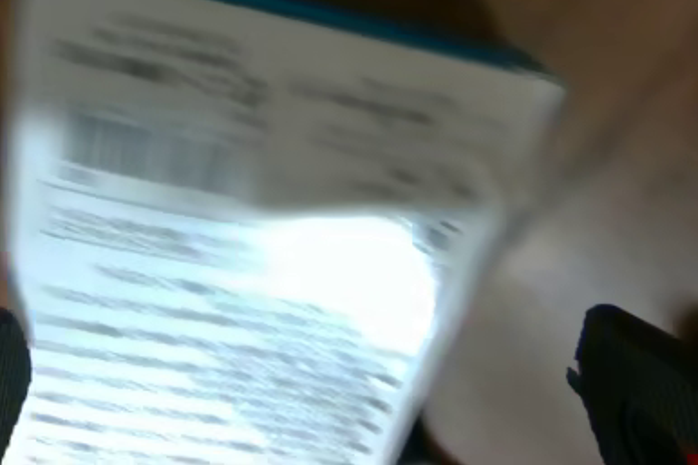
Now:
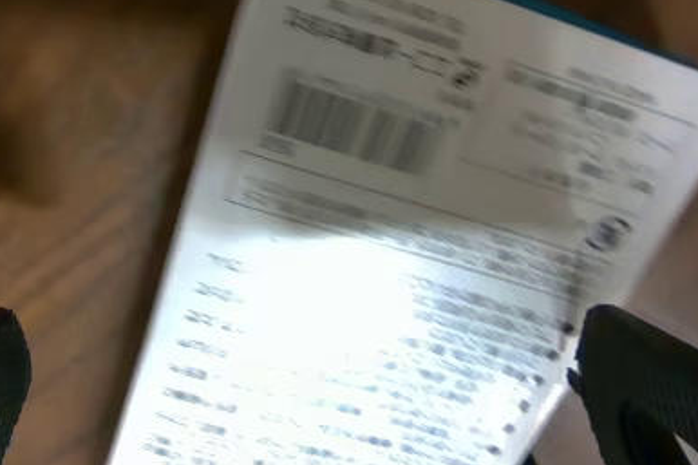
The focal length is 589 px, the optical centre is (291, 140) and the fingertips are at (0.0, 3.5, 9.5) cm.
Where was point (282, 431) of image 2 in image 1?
[149, 444]
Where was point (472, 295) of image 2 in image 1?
[312, 307]
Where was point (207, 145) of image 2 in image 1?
[10, 179]
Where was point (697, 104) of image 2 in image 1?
[504, 104]
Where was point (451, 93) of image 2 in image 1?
[242, 113]
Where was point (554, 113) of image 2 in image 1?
[353, 124]
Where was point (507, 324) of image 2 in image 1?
[353, 332]
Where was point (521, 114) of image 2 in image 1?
[320, 128]
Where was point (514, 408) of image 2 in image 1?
[377, 409]
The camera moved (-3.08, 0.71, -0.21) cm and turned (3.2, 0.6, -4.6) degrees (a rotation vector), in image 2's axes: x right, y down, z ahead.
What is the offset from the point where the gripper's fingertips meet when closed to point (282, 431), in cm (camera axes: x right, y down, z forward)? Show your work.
Match in image 1: (149, 444)
Lens distortion: small
Corrected for the turn = (149, 444) rotated by (-3.2, -0.6, 4.6) degrees = (112, 475)
Disparity in x = 112 − 282 = -170 px
Pixels from centre = 112 − 291 = -179 px
Depth = (focal length × move right − pixels from centre × move ahead) / disparity = (589 × (-3.08) − (-179) × (-0.21)) / (-170) = (-1814.12 − 37.59) / (-170) = -1851.71 / (-170) = 10.9 cm
Right of the camera = (x − centre x) × depth / focal length = (282 − 291) × 10.9 / 589 = -0.2 cm
Down from the camera = (y − centre y) × depth / focal length = (431 − 140) × 10.9 / 589 = 5.4 cm
Offset = (right, down, depth) − fingertips = (-0.2, 5.4, 10.9) − (0.0, 3.5, 9.5) = (-0.2, 1.9, 1.4) cm
Would closing now pinch that exact spot? no
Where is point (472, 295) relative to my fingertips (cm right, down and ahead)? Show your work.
Match in image 1: (312, 307)
Lens distortion: small
Corrected for the turn = (312, 307) rotated by (-3.2, -0.6, 4.6) degrees = (291, 344)
Disparity in x = 291 − 472 = -181 px
Pixels from centre = 291 − 291 = 0 px
Depth = (focal length × move right − pixels from centre × move ahead) / disparity = (589 × (-3.08) − 0 × (-0.21)) / (-181) = (-1814.12 − 0) / (-181) = -1814.12 / (-181) = 10.0 cm
Right of the camera = (x − centre x) × depth / focal length = (472 − 291) × 10.0 / 589 = 3.1 cm
Down from the camera = (y − centre y) × depth / focal length = (295 − 140) × 10.0 / 589 = 2.6 cm
Offset = (right, down, depth) − fingertips = (3.1, 2.6, 10.0) − (0.0, 3.5, 9.5) = (3.1, -0.9, 0.5) cm
Would closing now pinch that exact spot? maybe
